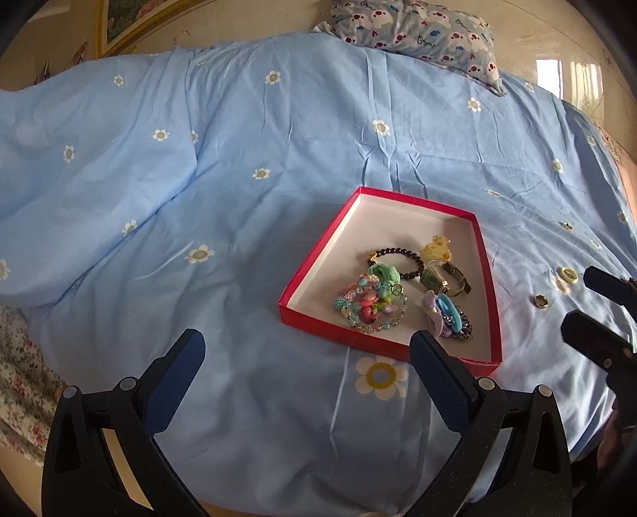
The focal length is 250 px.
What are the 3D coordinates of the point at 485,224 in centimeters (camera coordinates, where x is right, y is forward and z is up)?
(32.9, 36.1, 6.7)

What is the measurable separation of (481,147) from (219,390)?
76.9 cm

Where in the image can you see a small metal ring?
(540, 301)

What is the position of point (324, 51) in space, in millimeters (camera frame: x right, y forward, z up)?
(49, 486, 571)

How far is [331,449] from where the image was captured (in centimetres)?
15.1

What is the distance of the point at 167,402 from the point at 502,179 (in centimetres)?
73.2

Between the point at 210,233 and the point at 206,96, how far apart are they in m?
0.523

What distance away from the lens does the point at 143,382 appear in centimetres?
6.1

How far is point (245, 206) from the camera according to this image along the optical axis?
1.574 feet

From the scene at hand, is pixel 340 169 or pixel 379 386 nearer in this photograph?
pixel 379 386

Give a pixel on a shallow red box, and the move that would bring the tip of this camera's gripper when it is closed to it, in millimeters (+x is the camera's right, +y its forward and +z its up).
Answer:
[319,254], offset (15, 155, 43)

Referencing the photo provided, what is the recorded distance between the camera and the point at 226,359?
0.234m

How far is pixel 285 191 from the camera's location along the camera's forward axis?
516 mm

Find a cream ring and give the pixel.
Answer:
[568, 275]

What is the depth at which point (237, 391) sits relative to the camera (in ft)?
0.697

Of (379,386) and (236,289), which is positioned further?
(236,289)

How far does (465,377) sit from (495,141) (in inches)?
28.62

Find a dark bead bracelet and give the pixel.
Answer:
(398, 254)

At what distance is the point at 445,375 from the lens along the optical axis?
7.4 cm

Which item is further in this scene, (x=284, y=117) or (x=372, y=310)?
(x=284, y=117)

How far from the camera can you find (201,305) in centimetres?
28.6
